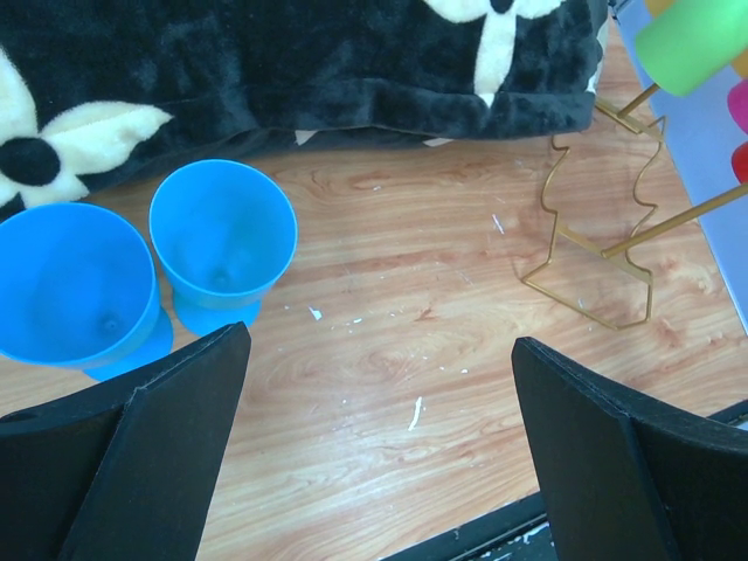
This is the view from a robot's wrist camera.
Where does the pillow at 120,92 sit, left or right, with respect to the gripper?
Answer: left
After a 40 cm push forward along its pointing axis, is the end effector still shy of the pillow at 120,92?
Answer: no
